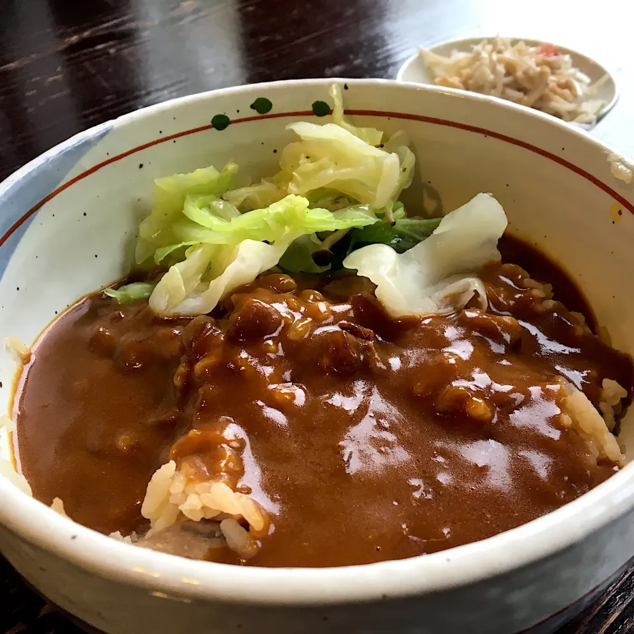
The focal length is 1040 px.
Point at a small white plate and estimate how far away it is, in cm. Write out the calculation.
Position in the image: (467, 43)
Opposite edges: (410, 57), (614, 81)
Size in pixels = sqrt((614 - 410)**2 + (81 - 57)**2) = 205 px
True size ~ 8.8 cm
Distance from the camera = focal length * true size / size in pixels = 1040 * 8.8 / 205 = 44.6 cm
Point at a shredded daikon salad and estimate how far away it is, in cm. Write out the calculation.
Position in the image: (521, 77)
Opposite edges: (421, 53), (604, 101)
Size in pixels = sqrt((604 - 421)**2 + (101 - 53)**2) = 189 px
True size ~ 8.1 cm
Distance from the camera = focal length * true size / size in pixels = 1040 * 8.1 / 189 = 44.6 cm
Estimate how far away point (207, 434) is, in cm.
24.7
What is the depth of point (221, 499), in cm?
23.5
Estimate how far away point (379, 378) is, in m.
0.262
